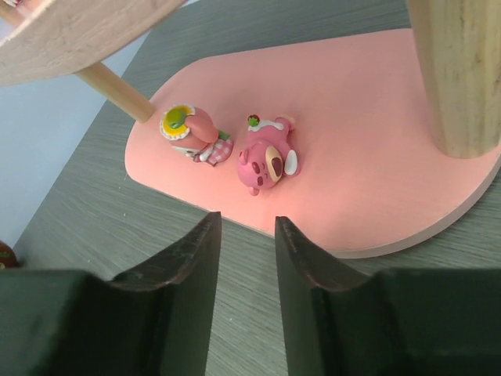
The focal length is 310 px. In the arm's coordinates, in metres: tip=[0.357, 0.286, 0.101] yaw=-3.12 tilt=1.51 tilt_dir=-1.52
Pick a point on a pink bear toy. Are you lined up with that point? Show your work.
Pink bear toy: pixel (268, 158)
Going straight down, the gripper lands at: (296, 261)
Gap right in the picture: about 0.001 m
Gap up in the picture: about 0.060 m
Picture right, in the arm's axes = (cos(yaw), sin(yaw)) = (cos(-3.12), sin(-3.12)) = (-1.000, -0.022)
Picture up, in the arm's axes = (-sin(yaw), cos(yaw)) = (0.022, -1.000)
Move = gap right * picture right + gap up * picture up = 0.001 * (-1.000, -0.022) + 0.060 * (0.022, -1.000) = (0.000, -0.060) m
New position = tip + move = (0.357, 0.286) + (0.000, -0.060) = (0.357, 0.226) m
Length of the move = sqrt(0.000^2 + (-0.060)^2) = 0.060 m
Lined up (within 0.02 m)? 0.060 >= 0.02, so no
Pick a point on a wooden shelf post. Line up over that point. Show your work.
Wooden shelf post: pixel (456, 31)
Going straight down, the gripper lands at: (296, 261)
Gap right in the picture: about 0.105 m
Gap up in the picture: about 0.032 m
Picture right, in the arm's axes = (cos(yaw), sin(yaw)) = (cos(-3.12), sin(-3.12)) = (-1.000, -0.022)
Picture up, in the arm's axes = (-sin(yaw), cos(yaw)) = (0.022, -1.000)
Move = gap right * picture right + gap up * picture up = 0.105 * (-1.000, -0.022) + 0.032 * (0.022, -1.000) = (-0.104, -0.034) m
New position = tip + move = (0.357, 0.286) + (-0.104, -0.034) = (0.253, 0.252) m
Length of the move = sqrt((-0.104)^2 + (-0.034)^2) = 0.109 m
Lined up already (within 0.02 m)? 0.109 >= 0.02, so no
